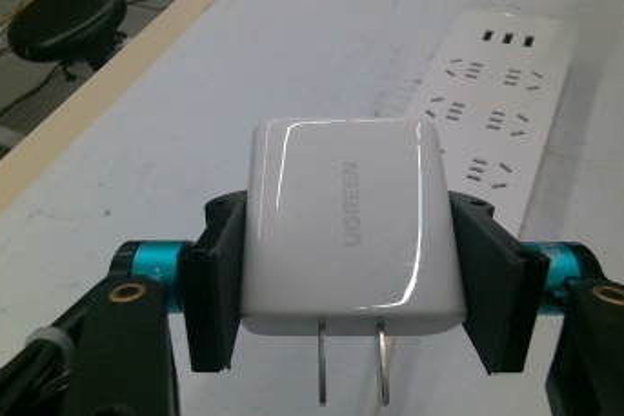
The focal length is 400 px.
Input: If a robot cleared objects in order of distance from the camera, farthest first, would the glossy white square plug-in charger be cleared before the power strip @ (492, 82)?
Output: no
Input: If a curtain were drawn across the photo starting from the right edge, would the power strip be hidden before the centre is?
Output: yes
Input: If you convert top-origin pixel y to y-up coordinates using y' = height - y, which has the larger y', the power strip or the glossy white square plug-in charger?
Output: the power strip
Input: Considering only the glossy white square plug-in charger and the power strip, is the power strip in the background or the foreground?
Output: the background
Input: In top-left-origin pixel coordinates, is the y of the power strip minus the y of the glossy white square plug-in charger positive or negative?
Output: negative
Input: A hand sweeping in sideways from the left side of the frame would come level with which one first, the glossy white square plug-in charger or the power strip?
Output: the glossy white square plug-in charger
